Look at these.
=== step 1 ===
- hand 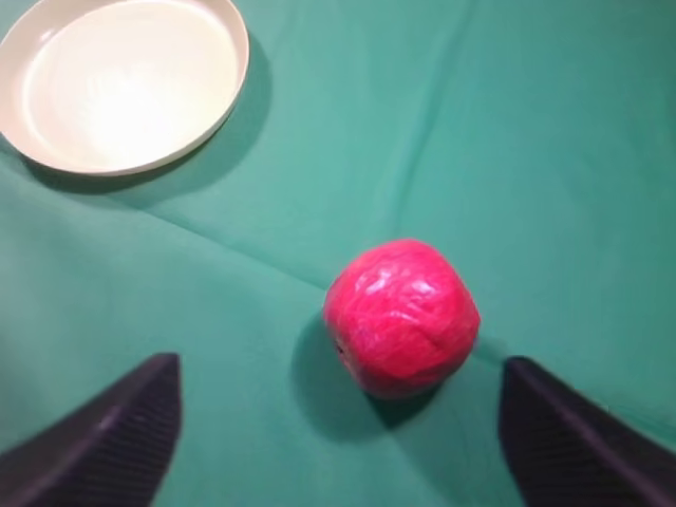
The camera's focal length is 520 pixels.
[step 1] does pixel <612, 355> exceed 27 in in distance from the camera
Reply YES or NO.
NO
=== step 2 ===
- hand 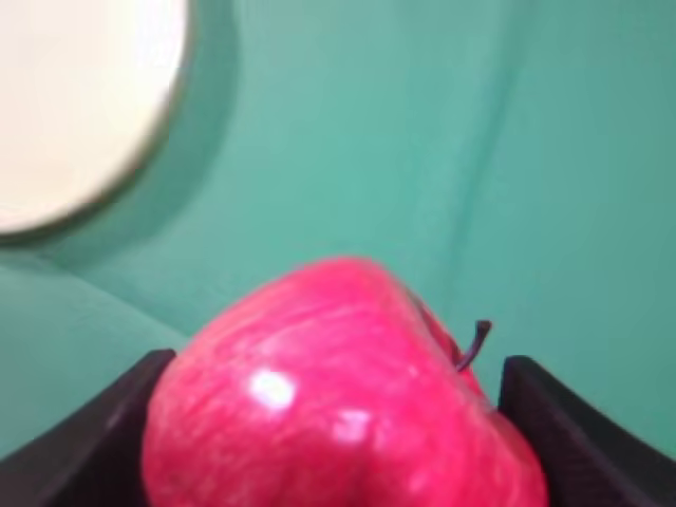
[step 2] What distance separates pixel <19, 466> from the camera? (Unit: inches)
Roughly 2.9 in.
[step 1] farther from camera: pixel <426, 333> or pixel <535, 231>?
The farther one is pixel <535, 231>.
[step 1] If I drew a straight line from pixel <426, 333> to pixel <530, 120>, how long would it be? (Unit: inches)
It's about 10.1 in.
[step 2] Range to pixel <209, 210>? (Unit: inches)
That's 6.6 in.
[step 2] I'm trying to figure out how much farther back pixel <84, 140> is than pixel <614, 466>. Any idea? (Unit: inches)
About 3.9 in.
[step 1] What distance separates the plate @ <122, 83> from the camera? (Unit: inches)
Looks like 16.8 in.
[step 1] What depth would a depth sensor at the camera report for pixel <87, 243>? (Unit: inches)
Pixel <87, 243> sits about 14.2 in away.
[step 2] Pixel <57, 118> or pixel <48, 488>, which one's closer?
Pixel <48, 488> sits closer.
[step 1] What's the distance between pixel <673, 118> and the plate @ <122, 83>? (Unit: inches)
Around 17.6 in, point to point.
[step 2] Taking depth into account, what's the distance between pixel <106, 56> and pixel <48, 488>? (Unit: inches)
I'd say 5.9 in.
